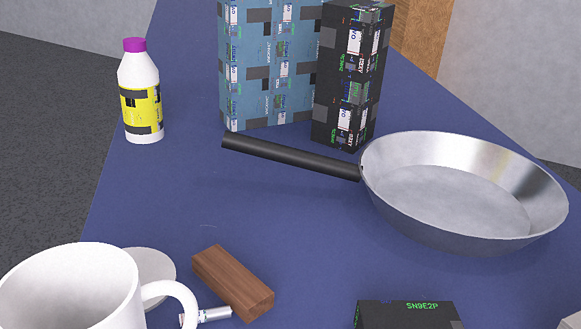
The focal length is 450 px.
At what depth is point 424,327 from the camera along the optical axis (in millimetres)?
361

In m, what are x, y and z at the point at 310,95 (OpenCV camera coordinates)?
(0.032, -0.112, 0.736)

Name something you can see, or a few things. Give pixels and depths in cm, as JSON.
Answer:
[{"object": "bottle", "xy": [140, 93], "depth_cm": 61.6}, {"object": "battery", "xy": [210, 314], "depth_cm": 38.4}, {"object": "block", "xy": [233, 283], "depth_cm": 40.3}, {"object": "pan", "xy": [441, 188], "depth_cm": 59.0}]

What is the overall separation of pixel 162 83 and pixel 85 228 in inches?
17.41

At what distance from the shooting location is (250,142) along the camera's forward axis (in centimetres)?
53.5

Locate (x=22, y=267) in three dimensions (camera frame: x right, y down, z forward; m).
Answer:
(-0.172, 0.066, 0.289)

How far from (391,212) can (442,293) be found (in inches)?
3.82

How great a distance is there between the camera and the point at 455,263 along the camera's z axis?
1.551 ft

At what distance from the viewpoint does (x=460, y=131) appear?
0.76 meters

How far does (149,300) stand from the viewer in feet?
1.31

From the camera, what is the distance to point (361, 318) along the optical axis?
0.37 meters

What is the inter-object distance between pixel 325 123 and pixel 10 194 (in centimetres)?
193.4

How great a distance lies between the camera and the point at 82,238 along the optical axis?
18.54 inches

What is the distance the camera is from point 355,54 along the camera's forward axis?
597 millimetres

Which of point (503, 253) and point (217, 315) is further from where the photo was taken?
point (503, 253)

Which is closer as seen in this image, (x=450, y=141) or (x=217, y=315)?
(x=217, y=315)

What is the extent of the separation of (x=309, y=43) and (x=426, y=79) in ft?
1.28

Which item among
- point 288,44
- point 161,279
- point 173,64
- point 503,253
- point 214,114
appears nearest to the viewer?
point 161,279
